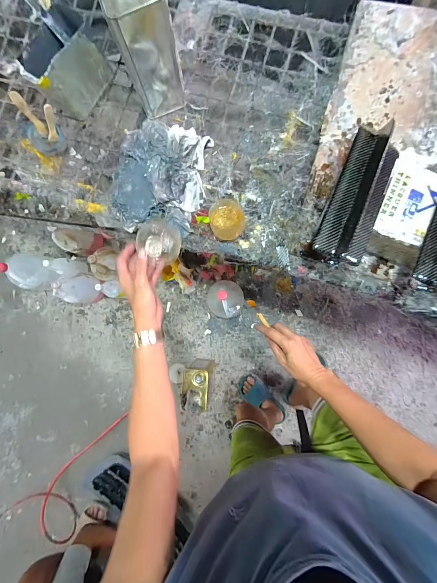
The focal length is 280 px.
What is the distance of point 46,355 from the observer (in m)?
1.46

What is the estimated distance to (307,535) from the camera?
246 millimetres

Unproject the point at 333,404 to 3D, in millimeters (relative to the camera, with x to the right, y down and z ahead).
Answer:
(199, 196, 489)

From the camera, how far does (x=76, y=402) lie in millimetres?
1407

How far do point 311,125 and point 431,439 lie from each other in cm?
135.2

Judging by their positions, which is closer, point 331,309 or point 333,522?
point 333,522

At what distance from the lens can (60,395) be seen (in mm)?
1416

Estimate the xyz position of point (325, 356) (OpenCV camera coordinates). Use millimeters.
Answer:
(494, 299, 1300)

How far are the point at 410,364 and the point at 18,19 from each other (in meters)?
1.80

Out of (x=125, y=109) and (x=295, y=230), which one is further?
(x=125, y=109)

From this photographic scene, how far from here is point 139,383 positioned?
0.46m

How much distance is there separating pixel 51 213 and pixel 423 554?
68.21 inches

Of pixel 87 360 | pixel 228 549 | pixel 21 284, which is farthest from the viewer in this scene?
pixel 87 360

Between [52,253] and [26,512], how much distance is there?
1.29 m

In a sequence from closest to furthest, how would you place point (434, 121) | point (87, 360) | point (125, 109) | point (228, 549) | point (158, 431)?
point (228, 549) < point (158, 431) < point (434, 121) < point (125, 109) < point (87, 360)

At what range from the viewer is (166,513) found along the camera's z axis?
0.35 metres

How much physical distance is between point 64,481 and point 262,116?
5.686 feet

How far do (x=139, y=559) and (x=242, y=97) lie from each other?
33.97 inches

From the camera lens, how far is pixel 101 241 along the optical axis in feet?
4.61

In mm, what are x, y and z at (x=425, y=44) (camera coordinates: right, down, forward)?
(472, -563, 644)

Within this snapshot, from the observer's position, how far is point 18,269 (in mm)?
1233

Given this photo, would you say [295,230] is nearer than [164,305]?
Yes

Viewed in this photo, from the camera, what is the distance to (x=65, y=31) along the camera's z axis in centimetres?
63.4
